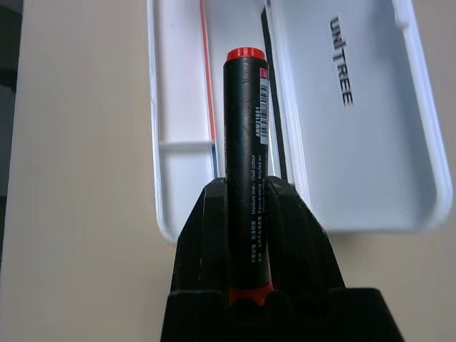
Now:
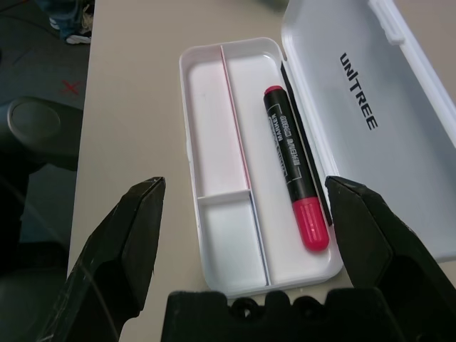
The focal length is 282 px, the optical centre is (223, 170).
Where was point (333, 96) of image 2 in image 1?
[313, 60]
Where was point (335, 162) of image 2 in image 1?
[299, 126]
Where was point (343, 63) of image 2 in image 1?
[332, 28]
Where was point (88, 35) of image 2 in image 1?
out of view
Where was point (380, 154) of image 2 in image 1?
[347, 131]
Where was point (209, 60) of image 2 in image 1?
out of view
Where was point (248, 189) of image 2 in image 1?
[211, 141]
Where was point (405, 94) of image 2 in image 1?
[389, 79]
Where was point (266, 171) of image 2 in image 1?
hidden
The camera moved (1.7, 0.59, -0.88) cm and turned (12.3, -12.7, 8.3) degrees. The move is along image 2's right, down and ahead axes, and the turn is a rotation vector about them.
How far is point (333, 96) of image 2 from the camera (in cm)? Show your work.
Match in image 1: (313, 60)
Lens distortion: small
Without the rotation = (313, 60) rotated by (-12.3, 12.7, -8.3) degrees = (366, 102)
Shift in x = 366 − 333 = 33 px
Pixels from centre = 366 − 223 = 143 px
Depth = (focal length × move right − pixels from centre × move ahead) ÷ shift = (282 × 1.7 − 143 × (-0.88)) ÷ 33 = (479.4 − (-125.84)) ÷ 33 = 605.24 ÷ 33 = 18.3 cm
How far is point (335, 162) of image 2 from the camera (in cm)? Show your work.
Match in image 1: (299, 126)
Lens distortion: small
Without the rotation = (299, 126) rotated by (-12.3, 12.7, -8.3) degrees = (366, 170)
Shift in x = 366 − 335 = 31 px
Pixels from centre = 366 − 223 = 143 px
Depth = (focal length × move right − pixels from centre × move ahead) ÷ shift = (282 × 1.7 − 143 × (-0.88)) ÷ 31 = (479.4 − (-125.84)) ÷ 31 = 605.24 ÷ 31 = 19.5 cm
